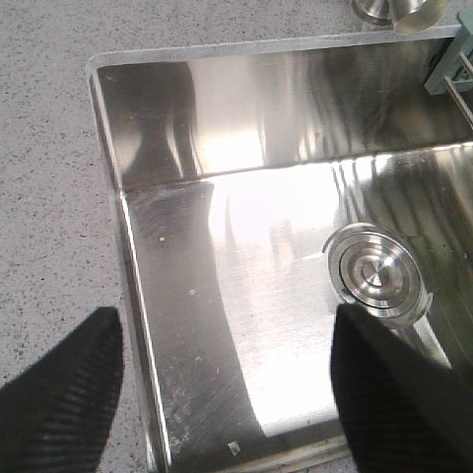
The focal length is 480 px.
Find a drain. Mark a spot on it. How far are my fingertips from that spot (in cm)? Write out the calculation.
Where the fingertips would meet: at (228, 335), depth ≈ 12.0 cm
Drain: at (374, 271), depth ≈ 58.7 cm
Ahead = object depth − fingertip depth = 58.7 − 12.0 = 46.7 cm
Right of the fingertips ≈ 17.8 cm
Down from the fingertips ≈ 3.9 cm
Total distance = √(ahead² + right² + down²) = √(46.7² + 17.8² + 3.9²) = 50.1 cm
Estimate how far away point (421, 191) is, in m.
0.651
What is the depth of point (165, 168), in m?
0.570
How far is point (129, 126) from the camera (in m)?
0.494
